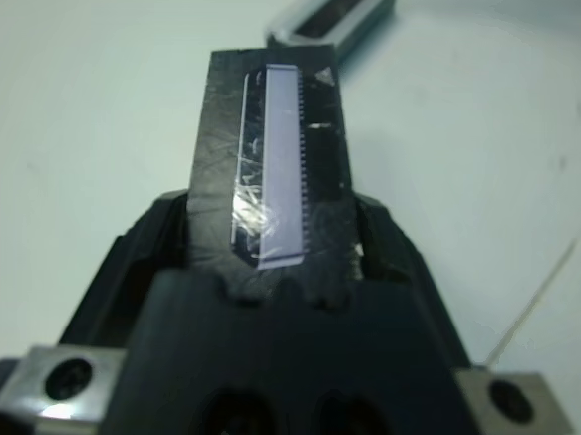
[request] Which object, the box or pixel x=535, y=352, has more distance to the camera?
[reply] The box
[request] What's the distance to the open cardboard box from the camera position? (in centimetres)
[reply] Not in the image
